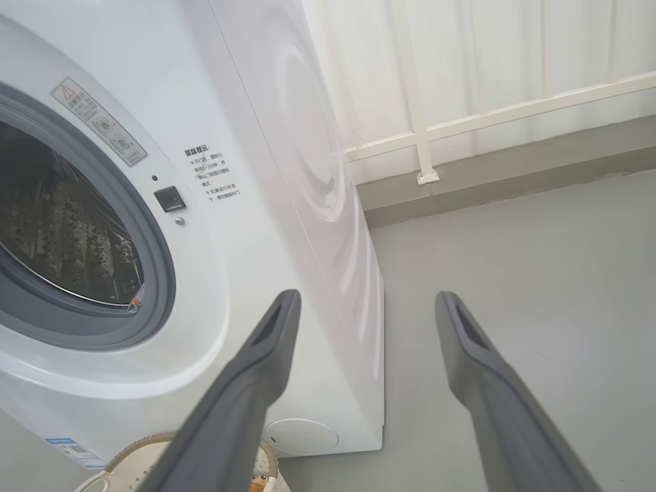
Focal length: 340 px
Measured from the camera, the closer of the point at (564, 51) and the point at (94, 132) is the point at (94, 132).
Comparing the point at (641, 105) with the point at (262, 141), the object at greater depth is the point at (641, 105).
Comparing the point at (152, 302) with the point at (577, 45), the nearer to the camera is the point at (152, 302).
In camera coordinates, the point at (200, 331) has a depth of forty-three centimetres.
